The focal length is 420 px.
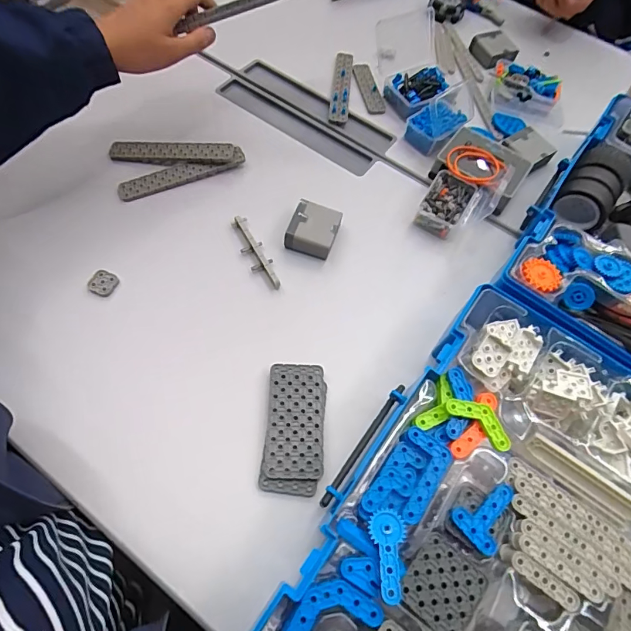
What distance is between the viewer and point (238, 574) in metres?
0.34

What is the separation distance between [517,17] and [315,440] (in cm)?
79.8

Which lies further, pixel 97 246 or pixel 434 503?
pixel 97 246

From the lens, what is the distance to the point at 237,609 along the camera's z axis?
1.070 feet

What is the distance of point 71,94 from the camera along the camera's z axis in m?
0.40

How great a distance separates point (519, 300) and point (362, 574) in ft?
0.87

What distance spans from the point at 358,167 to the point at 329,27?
353mm

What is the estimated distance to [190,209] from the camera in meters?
0.49

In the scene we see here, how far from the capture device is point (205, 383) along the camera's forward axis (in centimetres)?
41.2

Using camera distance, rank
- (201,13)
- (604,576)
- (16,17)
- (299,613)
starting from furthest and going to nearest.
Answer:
(201,13) → (16,17) → (604,576) → (299,613)

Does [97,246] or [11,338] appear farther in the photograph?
[97,246]

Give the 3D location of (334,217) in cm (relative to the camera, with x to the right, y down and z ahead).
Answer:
(2.1, -10.7, 46.4)

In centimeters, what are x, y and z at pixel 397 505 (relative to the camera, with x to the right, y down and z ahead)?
(6.0, 14.0, 31.4)

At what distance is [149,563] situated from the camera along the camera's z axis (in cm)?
33.3

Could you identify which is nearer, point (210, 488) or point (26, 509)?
point (26, 509)

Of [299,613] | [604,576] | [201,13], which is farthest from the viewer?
[201,13]

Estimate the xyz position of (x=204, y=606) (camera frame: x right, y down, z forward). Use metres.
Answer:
(-0.085, 0.221, 0.326)

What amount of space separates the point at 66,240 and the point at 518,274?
471mm

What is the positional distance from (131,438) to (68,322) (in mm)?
136

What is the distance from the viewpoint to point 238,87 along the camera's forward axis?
58.7 cm

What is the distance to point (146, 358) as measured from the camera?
1.371 ft

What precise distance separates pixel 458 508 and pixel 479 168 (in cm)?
39.1

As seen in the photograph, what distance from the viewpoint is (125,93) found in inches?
21.19
